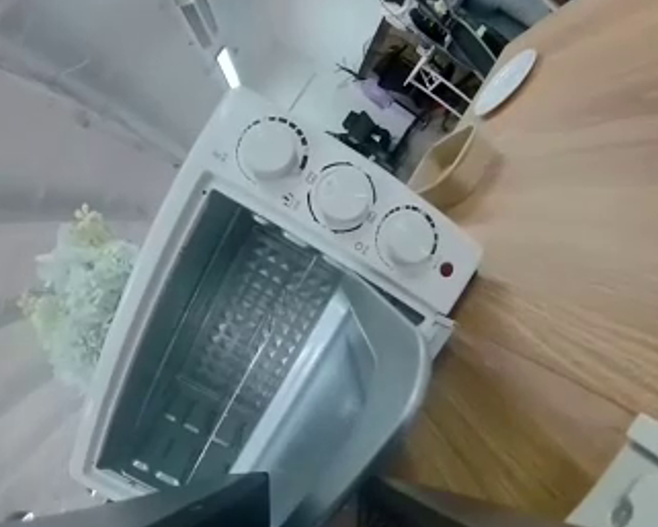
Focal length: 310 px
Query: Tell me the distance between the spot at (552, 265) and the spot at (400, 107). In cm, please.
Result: 523.7cm
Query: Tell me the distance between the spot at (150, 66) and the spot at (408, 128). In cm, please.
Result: 368.8cm
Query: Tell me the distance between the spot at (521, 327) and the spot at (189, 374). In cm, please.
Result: 49.2cm
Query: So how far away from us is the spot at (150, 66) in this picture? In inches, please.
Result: 123.2in
